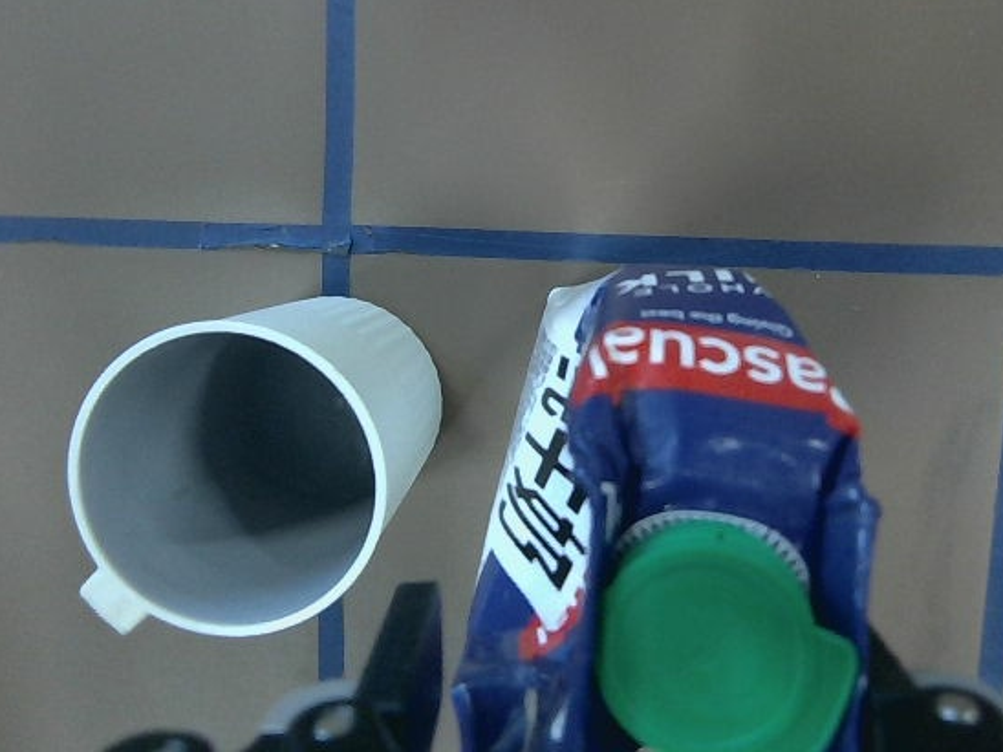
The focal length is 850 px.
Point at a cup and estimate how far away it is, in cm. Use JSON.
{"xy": [248, 449], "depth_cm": 29.9}
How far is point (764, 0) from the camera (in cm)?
28.3
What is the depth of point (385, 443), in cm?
22.0
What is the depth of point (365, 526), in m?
0.28
